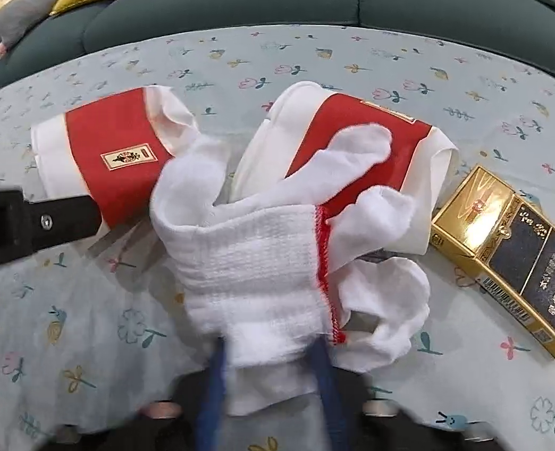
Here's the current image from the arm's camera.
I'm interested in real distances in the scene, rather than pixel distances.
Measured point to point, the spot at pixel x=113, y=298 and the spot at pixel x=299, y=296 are 92 millimeters apart.
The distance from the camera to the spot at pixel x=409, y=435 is 61 millimeters.
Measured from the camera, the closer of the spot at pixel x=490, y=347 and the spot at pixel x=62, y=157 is the spot at pixel x=490, y=347.
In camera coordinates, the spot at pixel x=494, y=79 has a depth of 221 millimeters.
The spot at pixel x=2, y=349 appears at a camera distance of 130 millimeters.
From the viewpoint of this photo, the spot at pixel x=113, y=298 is 142 millimeters away.
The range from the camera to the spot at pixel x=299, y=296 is 112 millimeters.
